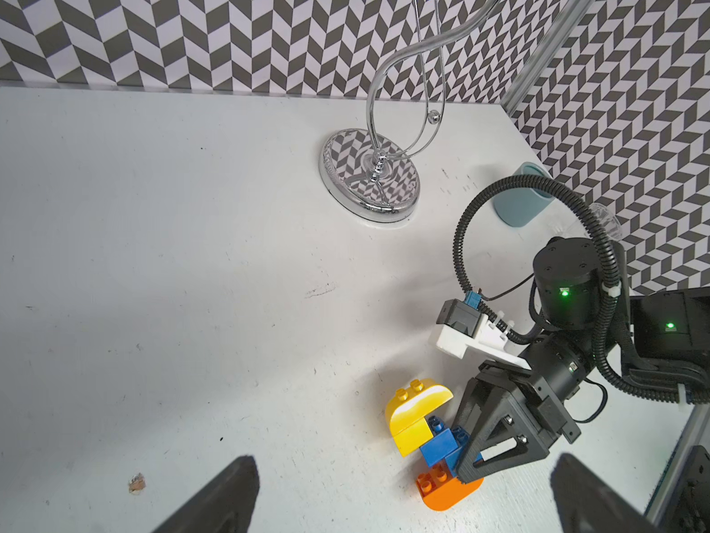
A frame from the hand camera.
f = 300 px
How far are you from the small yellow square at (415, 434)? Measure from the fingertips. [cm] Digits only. 18.7
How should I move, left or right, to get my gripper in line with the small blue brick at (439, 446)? right
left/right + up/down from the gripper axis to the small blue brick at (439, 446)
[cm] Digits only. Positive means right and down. 4.8, 14.9
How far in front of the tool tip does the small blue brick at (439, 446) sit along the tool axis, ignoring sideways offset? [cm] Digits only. 11.7
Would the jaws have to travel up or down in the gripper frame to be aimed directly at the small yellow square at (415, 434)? down
